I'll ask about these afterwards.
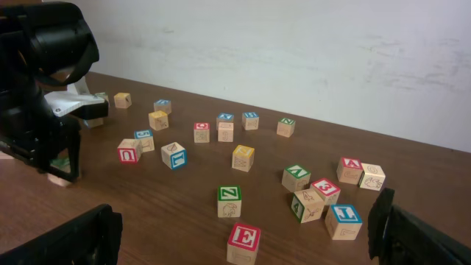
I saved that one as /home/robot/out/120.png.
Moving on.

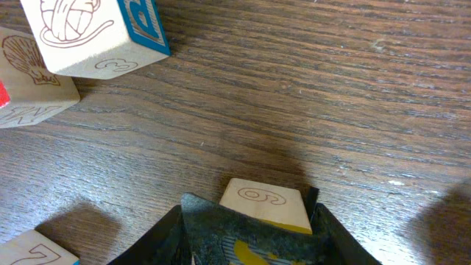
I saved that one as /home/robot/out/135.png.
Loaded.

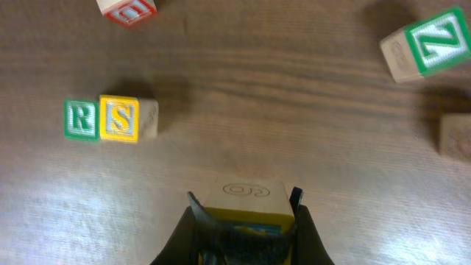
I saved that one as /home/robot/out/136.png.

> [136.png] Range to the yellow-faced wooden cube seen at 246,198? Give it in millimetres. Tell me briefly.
I'd estimate 86 mm.
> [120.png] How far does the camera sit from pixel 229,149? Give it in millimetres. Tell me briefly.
It's roughly 468 mm from the lens.
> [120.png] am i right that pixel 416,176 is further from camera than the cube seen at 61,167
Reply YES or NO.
YES
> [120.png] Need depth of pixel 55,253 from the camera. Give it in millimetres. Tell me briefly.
60 mm from the camera.
